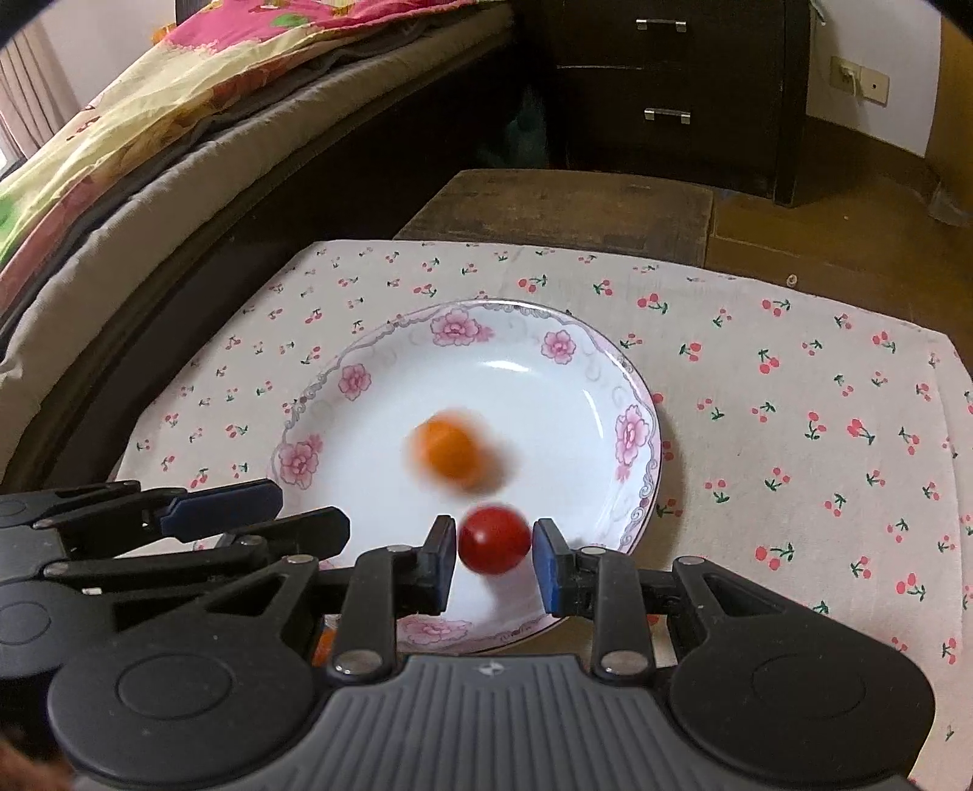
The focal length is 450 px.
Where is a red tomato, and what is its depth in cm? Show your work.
Position in the image: (494, 533)
Endpoints: (494, 505), (494, 574)
Span in the image = 574 - 505 = 69 px
Actual span ≈ 2.2 cm
Distance = focal length · actual span / span in the image = 450 · 2.2 / 69 = 14.3 cm
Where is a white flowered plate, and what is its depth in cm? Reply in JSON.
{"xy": [559, 399], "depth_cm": 22.7}
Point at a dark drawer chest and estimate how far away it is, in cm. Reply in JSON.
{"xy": [677, 89], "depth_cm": 63.0}
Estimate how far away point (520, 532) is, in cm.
13.6
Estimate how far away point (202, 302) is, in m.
0.335
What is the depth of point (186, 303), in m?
0.320
